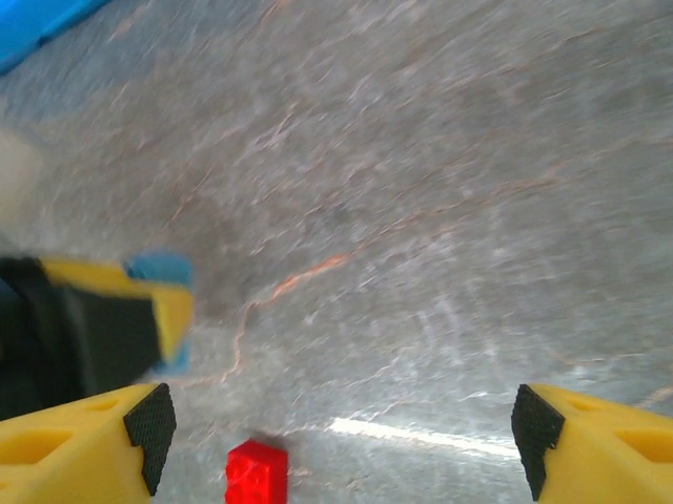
Sideways, where's the red studded plastic brick compared to the fingertips? Tell me briefly.
4.9 centimetres to the left, roughly.
How far forward of the tool tip is the red studded plastic brick, along the tool axis? Answer in a sentence.
It's 8.5 centimetres.
up/down in my cam frame to face the red studded plastic brick
Answer in a sentence.
Shift down, then it points at the red studded plastic brick.
